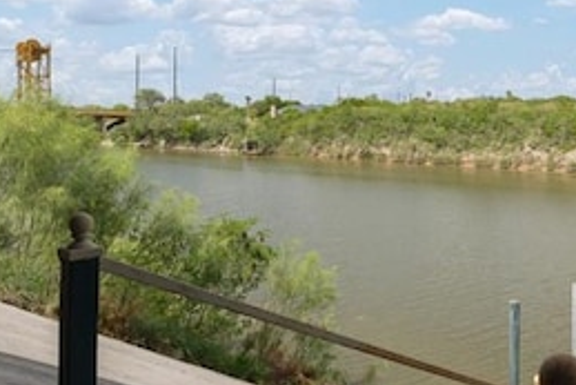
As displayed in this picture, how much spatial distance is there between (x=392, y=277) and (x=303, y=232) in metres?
4.24

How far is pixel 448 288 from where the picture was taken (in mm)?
13136

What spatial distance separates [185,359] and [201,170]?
23290mm

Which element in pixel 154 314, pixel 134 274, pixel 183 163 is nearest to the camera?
pixel 134 274

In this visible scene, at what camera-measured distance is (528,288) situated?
518 inches

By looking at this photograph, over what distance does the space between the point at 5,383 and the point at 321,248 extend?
1244cm

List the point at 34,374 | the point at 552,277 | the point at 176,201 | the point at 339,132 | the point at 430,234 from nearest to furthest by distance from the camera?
the point at 34,374
the point at 176,201
the point at 552,277
the point at 430,234
the point at 339,132

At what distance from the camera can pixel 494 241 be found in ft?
54.5

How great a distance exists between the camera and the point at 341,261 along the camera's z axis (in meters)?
15.1

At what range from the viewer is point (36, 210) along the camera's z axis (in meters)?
10.2

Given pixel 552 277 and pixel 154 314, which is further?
pixel 552 277

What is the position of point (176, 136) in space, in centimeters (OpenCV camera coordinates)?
(-669, -365, 4826)

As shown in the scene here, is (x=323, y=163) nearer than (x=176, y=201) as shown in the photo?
No

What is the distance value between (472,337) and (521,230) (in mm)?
7726

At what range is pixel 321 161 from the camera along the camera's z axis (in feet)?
136

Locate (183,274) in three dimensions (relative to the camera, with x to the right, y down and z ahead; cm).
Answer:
(-133, 107, 1055)

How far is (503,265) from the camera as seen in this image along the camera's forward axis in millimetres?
14511

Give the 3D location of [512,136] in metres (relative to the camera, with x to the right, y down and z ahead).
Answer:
(12.24, -2.97, 38.27)

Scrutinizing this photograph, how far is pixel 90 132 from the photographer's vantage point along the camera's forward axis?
38.1 ft

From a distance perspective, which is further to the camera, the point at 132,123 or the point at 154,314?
the point at 132,123

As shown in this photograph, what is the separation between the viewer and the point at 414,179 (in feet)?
102

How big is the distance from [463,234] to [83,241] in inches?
651

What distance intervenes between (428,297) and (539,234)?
590 cm
